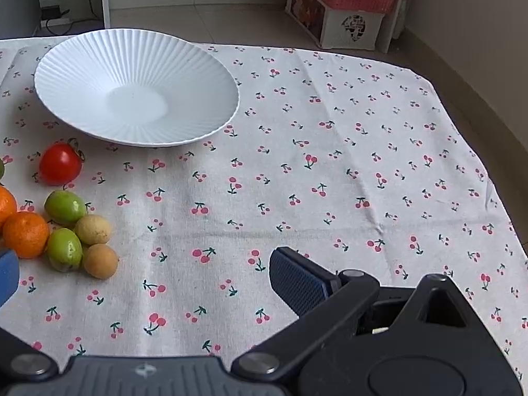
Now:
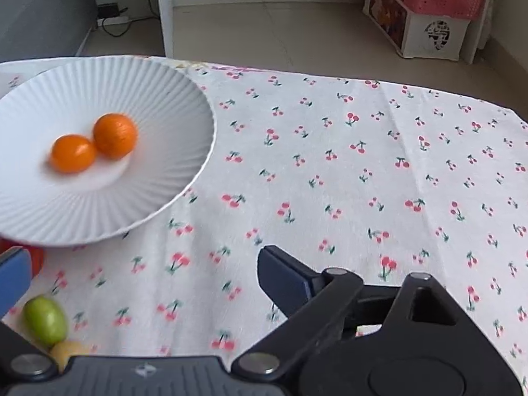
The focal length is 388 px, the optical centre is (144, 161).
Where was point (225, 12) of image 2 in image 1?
[159, 13]
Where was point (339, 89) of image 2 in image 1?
[264, 54]
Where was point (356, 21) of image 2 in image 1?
[279, 19]
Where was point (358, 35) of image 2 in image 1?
[281, 31]
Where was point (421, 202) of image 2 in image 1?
[332, 123]
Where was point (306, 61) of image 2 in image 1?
hidden
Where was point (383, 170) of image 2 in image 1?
[301, 104]
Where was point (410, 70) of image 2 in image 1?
hidden
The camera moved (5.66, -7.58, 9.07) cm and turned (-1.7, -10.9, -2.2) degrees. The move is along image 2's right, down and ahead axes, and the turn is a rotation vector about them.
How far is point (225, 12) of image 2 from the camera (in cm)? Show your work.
Match in image 1: (159, 13)
Lens distortion: too large to triangulate
Depth by eye: about 119.9 cm
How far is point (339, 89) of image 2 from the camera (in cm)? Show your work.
Match in image 1: (264, 54)
Lens distortion: too large to triangulate
Depth by eye: about 35.0 cm
